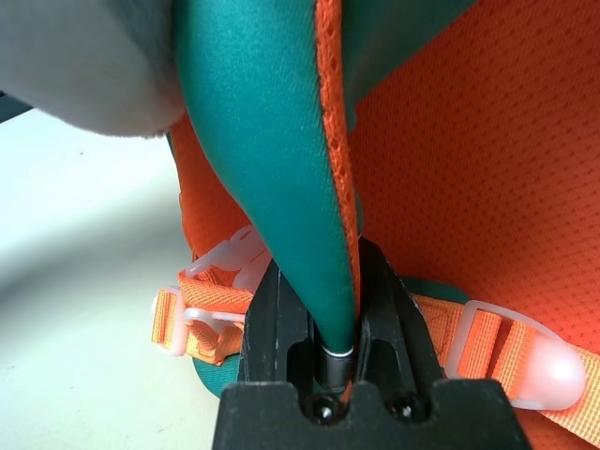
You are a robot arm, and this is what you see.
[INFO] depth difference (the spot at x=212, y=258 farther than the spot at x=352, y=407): 79 mm
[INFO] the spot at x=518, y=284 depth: 141 mm
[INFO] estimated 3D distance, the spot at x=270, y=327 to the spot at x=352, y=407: 27 mm
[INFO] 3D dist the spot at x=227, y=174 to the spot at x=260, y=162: 8 mm
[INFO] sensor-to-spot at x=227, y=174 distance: 71 mm
